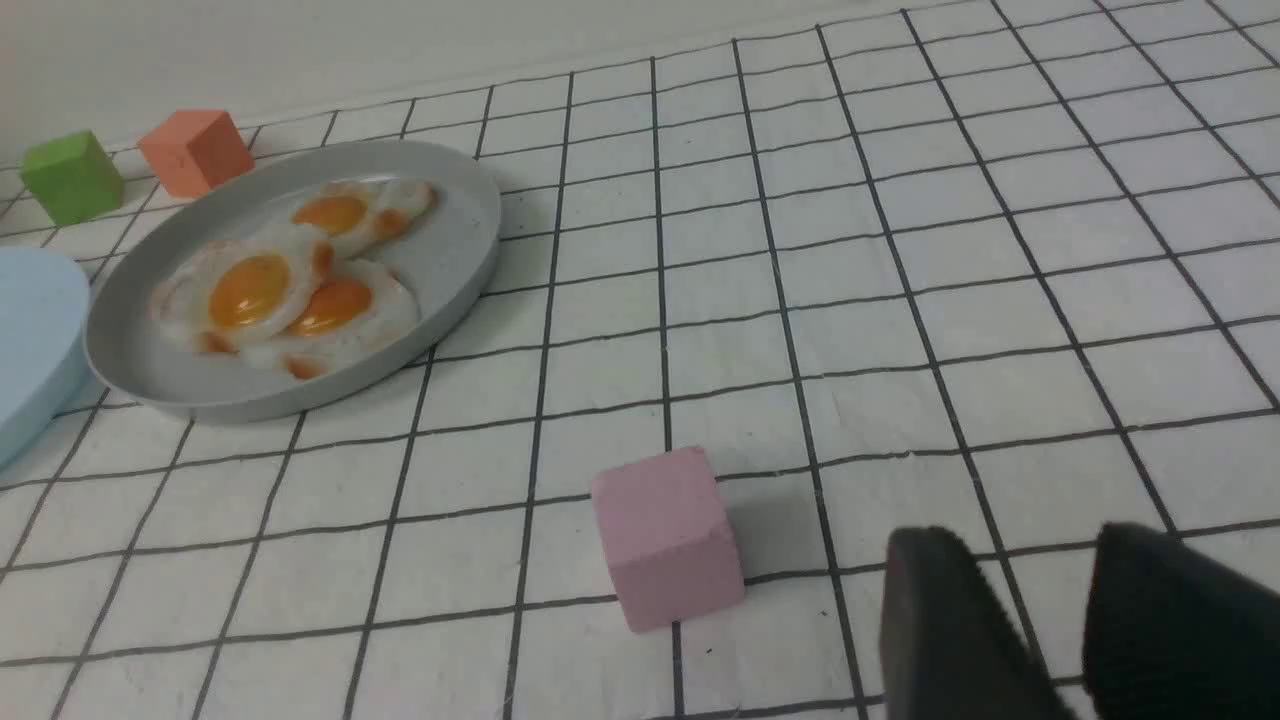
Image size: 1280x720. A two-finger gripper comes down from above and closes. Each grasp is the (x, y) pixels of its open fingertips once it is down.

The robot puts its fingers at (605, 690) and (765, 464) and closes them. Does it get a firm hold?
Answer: Yes

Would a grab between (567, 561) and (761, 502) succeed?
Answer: Yes

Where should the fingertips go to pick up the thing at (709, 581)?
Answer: [[579, 583], [765, 532]]

